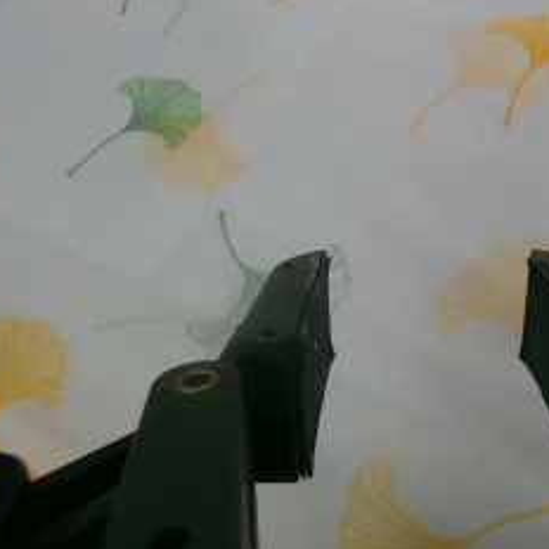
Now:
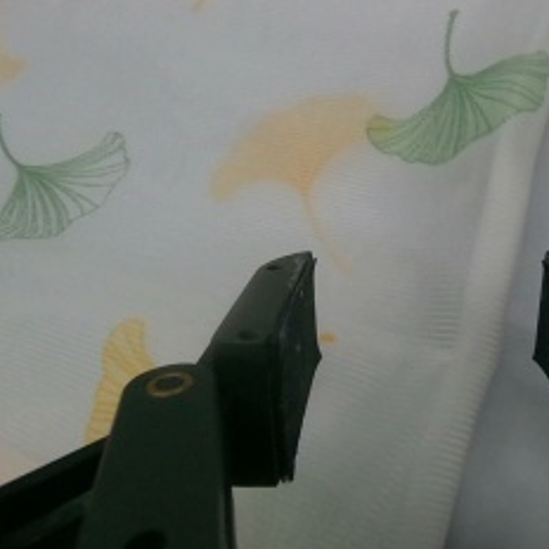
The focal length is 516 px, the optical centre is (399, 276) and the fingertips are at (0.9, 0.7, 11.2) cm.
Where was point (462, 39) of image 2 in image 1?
out of view
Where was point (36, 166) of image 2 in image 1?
[261, 271]
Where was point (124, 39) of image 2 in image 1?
[342, 150]
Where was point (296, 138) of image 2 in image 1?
[519, 279]
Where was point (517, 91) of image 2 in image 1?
out of view
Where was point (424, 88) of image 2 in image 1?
out of view
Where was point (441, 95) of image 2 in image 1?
out of view
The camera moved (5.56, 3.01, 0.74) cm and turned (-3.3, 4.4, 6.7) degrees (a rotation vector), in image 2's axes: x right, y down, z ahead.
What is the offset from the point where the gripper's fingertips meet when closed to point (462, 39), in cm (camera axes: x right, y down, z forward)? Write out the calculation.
Match in image 1: out of view, so can't triangulate
Depth ≈ 15.7 cm
Right of the camera = (x - centre x) × depth / focal length = (462 - 399) × 15.7 / 516 = 1.9 cm
Down from the camera = (y - centre y) × depth / focal length = (39 - 276) × 15.7 / 516 = -7.2 cm
From the fingertips = (right, down, depth) - fingertips = (1.9, -7.2, 15.7) - (0.9, 0.7, 11.2) = (1.0, -7.9, 4.5) cm
Between the fingers? no
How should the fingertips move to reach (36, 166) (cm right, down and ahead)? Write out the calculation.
Match in image 1: (261, 271)
Lens distortion: small
Corrected for the turn = (261, 271) rotated by (3.3, -4.4, -6.7) degrees = (216, 260)
Shift in x = 216 - 36 = 180 px
Pixels from centre = 216 - 399 = -183 px
Depth = (focal length × move right - pixels from centre × move ahead) / shift = (516 × 5.56 - (-183) × 0.74) / 180 = (2868.96 - (-135.42)) / 180 = 3004.38 / 180 = 16.7 cm
Right of the camera ≈ -11.9 cm
Down from the camera ≈ -3.6 cm
From the fingertips = (right, down, depth) - fingertips = (-11.9, -3.6, 16.7) - (0.9, 0.7, 11.2) = (-12.8, -4.3, 5.5) cm
Between the fingers? no
